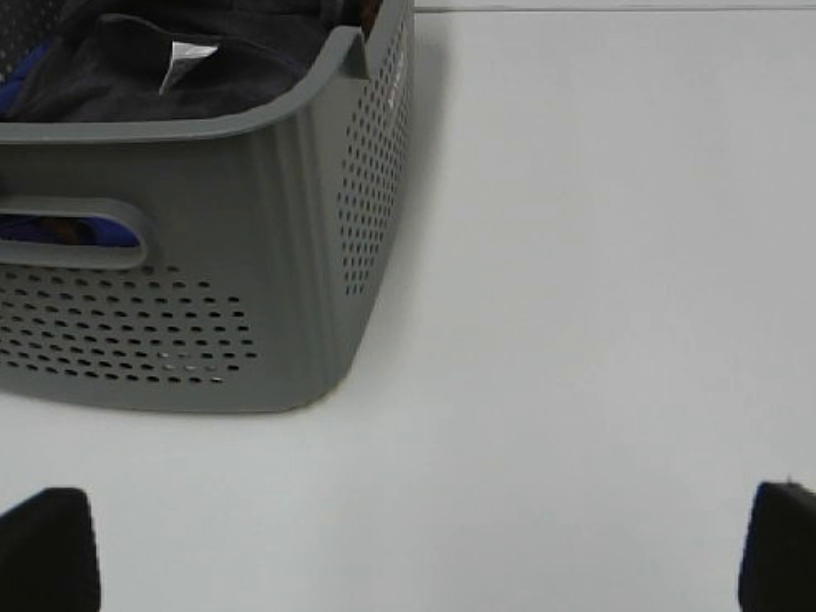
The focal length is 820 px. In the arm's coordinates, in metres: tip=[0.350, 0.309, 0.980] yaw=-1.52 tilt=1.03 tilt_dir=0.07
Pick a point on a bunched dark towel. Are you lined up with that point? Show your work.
Bunched dark towel: pixel (194, 42)
Where the gripper would land if lowered vertically: below the image
Offset right in the image ≈ -0.130 m
Offset up in the image ≈ 0.364 m
Image right, in the arm's axes = (cos(yaw), sin(yaw)) = (cos(-1.52), sin(-1.52)) = (0.051, -0.999)
Image up, in the arm's axes = (-sin(yaw), cos(yaw)) = (0.999, 0.051)
Move = offset right × image right + offset up × image up = -0.130 × (0.051, -0.999) + 0.364 × (0.999, 0.051) = (0.357, 0.148) m
Goal = tip + move = (0.350, 0.309) + (0.357, 0.148) = (0.707, 0.457) m
Distance to move = √(0.357² + 0.148²) = 0.386 m
Lined up (within 0.02 m)? 0.386 ≥ 0.02, so no
